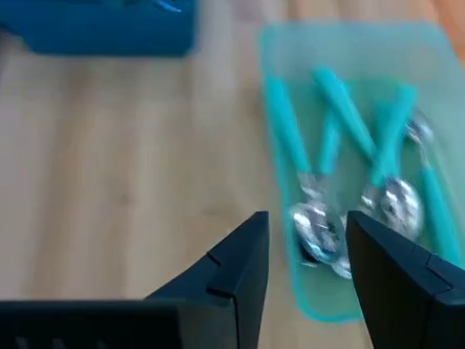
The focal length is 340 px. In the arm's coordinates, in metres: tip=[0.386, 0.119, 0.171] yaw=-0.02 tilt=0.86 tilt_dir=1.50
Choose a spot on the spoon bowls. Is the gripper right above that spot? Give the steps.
Spoon bowls: pixel (316, 231)
Going straight down, the gripper lands at: (283, 306)
Error right in the image ≈ 0.024 m
Error up in the image ≈ 0.052 m
Image right, in the arm's axes = (cos(yaw), sin(yaw)) = (cos(-0.02), sin(-0.02)) = (1.000, -0.020)
Image up, in the arm's axes = (-sin(yaw), cos(yaw)) = (0.020, 1.000)
Move = error right × image right + error up × image up = 0.024 × (1.000, -0.020) + 0.052 × (0.020, 1.000) = (0.025, 0.052) m
New position = tip + move = (0.386, 0.119) + (0.025, 0.052) = (0.411, 0.171) m
Distance to move = √(0.025² + 0.052²) = 0.058 m
Lined up (within 0.02 m)? 0.058 ≥ 0.02, so no
